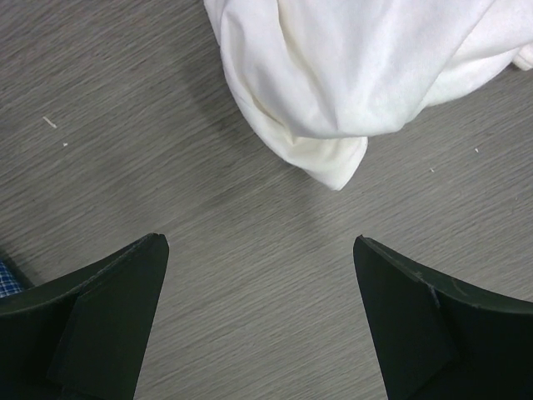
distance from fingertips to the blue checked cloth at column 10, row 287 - 8.0 in
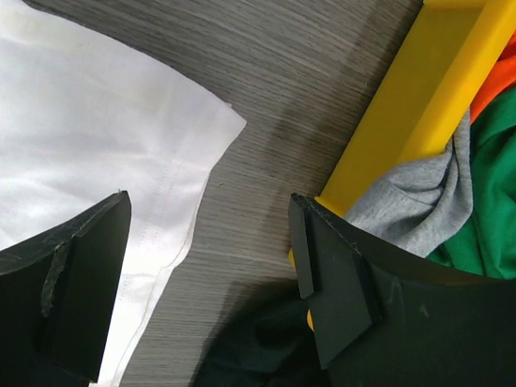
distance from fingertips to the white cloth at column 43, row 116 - 3.4 in
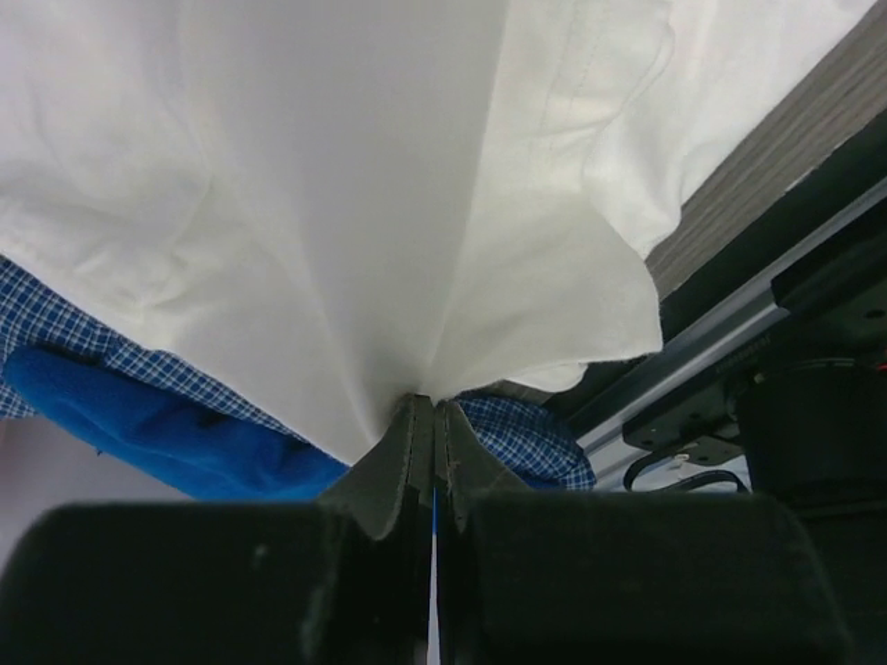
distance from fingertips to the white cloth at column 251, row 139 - 3.9 in
